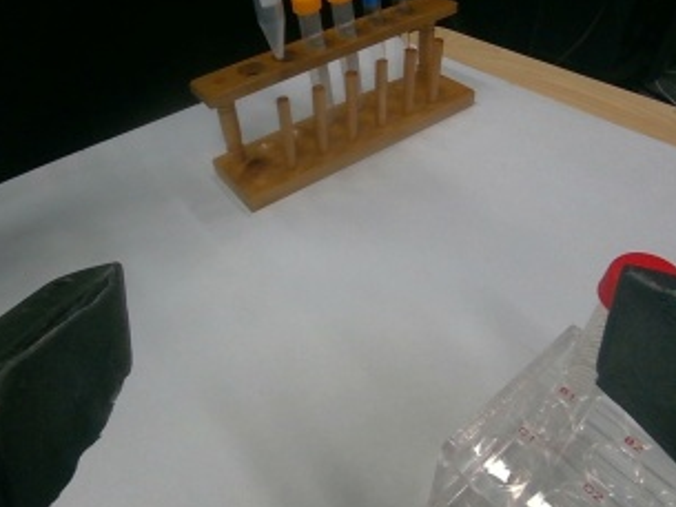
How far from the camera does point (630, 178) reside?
37.1cm

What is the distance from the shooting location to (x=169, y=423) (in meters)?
0.252

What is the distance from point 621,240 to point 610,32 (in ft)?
4.516

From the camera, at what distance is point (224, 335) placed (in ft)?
0.956

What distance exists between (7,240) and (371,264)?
285mm

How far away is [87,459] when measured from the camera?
240mm

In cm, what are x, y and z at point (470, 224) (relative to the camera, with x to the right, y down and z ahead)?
(9.4, -2.0, 34.7)

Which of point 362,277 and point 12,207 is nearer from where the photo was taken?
point 362,277

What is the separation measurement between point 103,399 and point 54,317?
1.8 centimetres

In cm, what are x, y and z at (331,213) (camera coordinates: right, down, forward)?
(-0.6, -3.0, 36.4)

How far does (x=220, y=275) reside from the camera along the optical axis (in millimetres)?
327

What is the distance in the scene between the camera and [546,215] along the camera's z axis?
348 mm

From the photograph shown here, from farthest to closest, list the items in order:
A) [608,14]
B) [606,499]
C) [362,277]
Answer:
[608,14]
[362,277]
[606,499]

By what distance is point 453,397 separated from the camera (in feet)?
0.842

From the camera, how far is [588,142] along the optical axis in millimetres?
405

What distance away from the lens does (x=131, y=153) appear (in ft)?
1.446

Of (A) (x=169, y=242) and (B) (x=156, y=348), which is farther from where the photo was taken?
(A) (x=169, y=242)

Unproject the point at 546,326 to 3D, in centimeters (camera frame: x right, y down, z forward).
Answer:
(12.0, 4.2, 28.4)

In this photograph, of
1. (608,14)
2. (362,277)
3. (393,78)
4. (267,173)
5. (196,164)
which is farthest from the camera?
(608,14)

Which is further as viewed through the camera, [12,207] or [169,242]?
[12,207]

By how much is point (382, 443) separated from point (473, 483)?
0.086 metres

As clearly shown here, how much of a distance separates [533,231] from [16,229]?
0.394m

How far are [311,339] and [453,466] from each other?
0.136 meters
